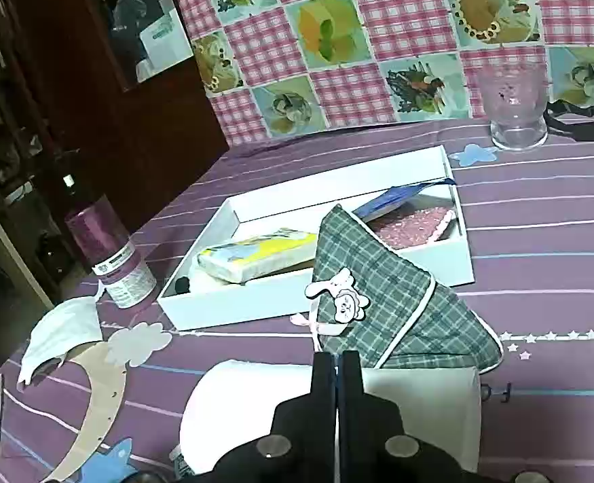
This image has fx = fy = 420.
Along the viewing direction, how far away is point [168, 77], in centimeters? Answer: 83.0 centimeters
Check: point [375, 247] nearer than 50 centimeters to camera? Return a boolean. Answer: true
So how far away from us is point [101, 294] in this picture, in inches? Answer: 20.6 inches
